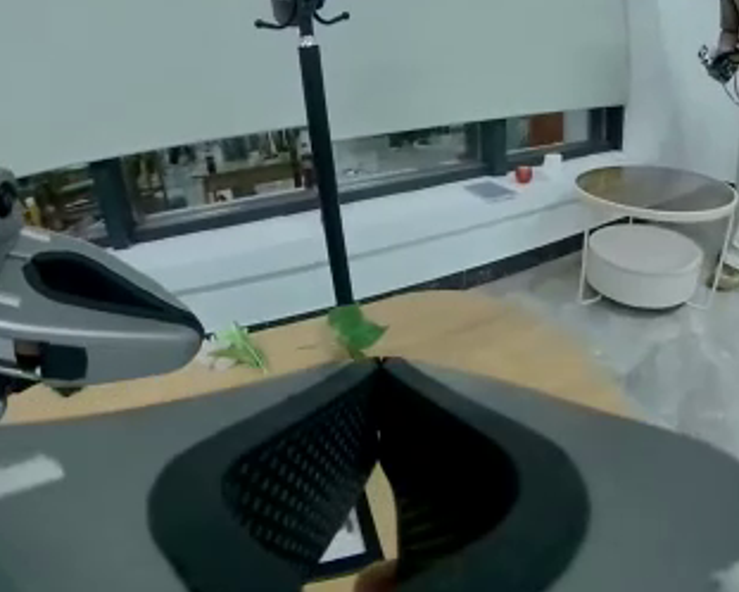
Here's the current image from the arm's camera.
Q1. Depth to the round white side table near (654, 234), please. [metres] Roughly is fine.
A1. 1.2

Q2. At what distance from the camera does the black coat stand near (317, 98) appear (metres)? Roughly is fine.
A2. 0.7

Q3. What distance separates the point at (324, 169) from the camera (metres)? Roughly is fine.
A3. 0.8

Q4. Let me know the depth of the point at (661, 89). [metres] Roughly is fine.
A4. 1.3

Q5. does the point at (305, 155) exceed 2.4 m in distance from the camera
A5. No

Q6. Looking at this photo, what's the depth of the point at (474, 110) (metres)? Roughly is fine.
A6. 1.3

Q7. Where along the depth axis is the point at (409, 96), counting from the camera (metres)? Roughly is fine.
A7. 1.2

Q8. Length of the straight line joining the black coat stand near (317, 98) and the round white side table near (654, 234) (metres)? Roughly is fine.
A8. 1.4

